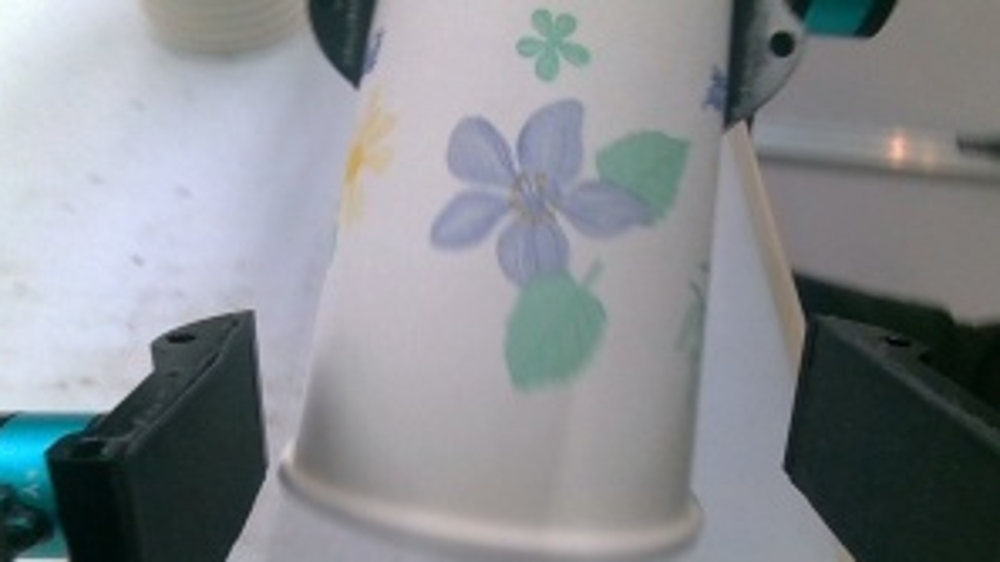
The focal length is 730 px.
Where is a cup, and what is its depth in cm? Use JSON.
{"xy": [500, 425], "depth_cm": 10.4}
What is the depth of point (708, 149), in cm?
10.9
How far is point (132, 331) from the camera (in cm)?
21.6
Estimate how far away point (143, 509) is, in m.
0.072
